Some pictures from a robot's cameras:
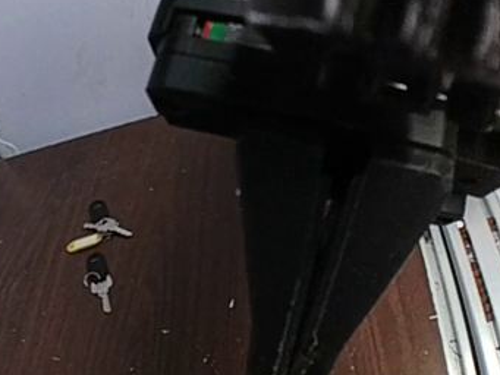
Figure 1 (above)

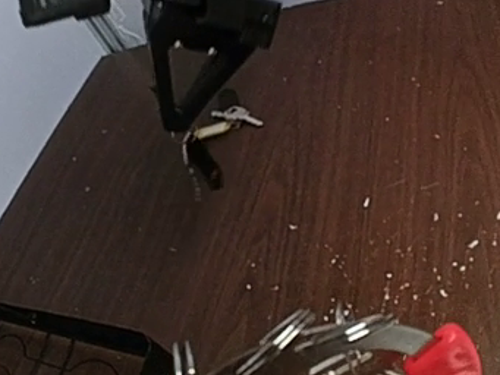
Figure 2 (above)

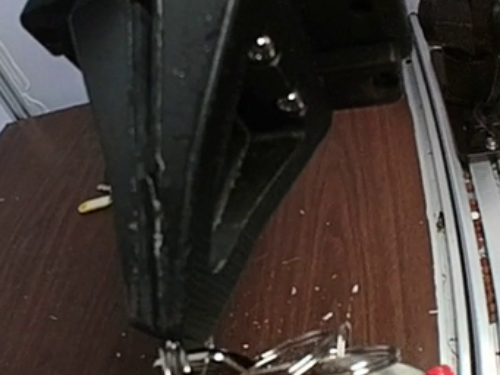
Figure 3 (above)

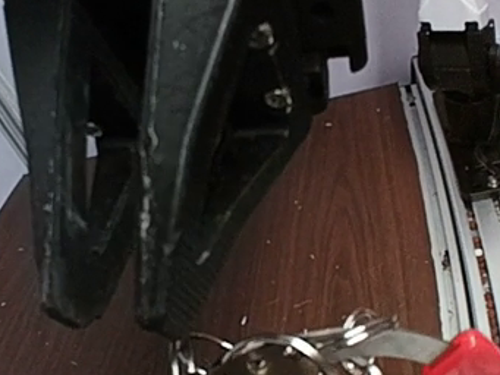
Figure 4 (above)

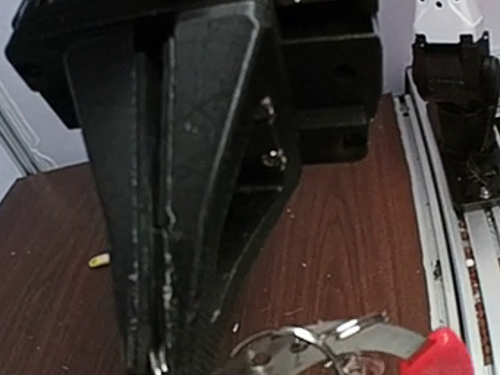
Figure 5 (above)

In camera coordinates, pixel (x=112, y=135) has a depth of 0.100m.
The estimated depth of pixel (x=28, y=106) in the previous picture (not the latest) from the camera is 0.094m.
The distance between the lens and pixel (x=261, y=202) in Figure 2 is 0.474m.
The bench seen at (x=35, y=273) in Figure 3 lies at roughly 0.527m from the camera.
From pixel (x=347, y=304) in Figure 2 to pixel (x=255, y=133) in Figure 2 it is 0.238m.
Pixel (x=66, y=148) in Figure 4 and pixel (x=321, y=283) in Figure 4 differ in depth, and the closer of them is pixel (x=66, y=148) in Figure 4.
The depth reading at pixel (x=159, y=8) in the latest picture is 0.104m.
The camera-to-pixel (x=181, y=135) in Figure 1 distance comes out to 0.689m.
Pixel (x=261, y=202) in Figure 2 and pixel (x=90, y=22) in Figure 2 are 0.576m apart.
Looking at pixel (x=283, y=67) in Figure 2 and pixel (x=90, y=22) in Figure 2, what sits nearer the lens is pixel (x=283, y=67) in Figure 2.
